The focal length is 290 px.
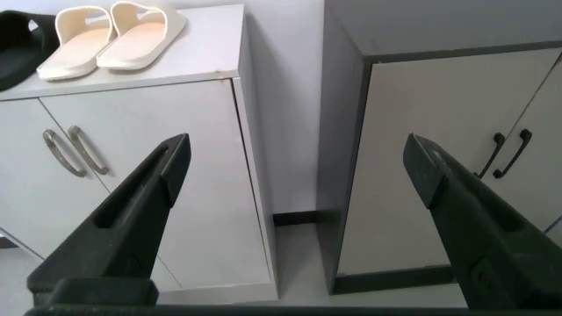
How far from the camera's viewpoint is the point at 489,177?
22.56 inches

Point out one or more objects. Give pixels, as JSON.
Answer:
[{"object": "white cabinet", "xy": [206, 175]}]
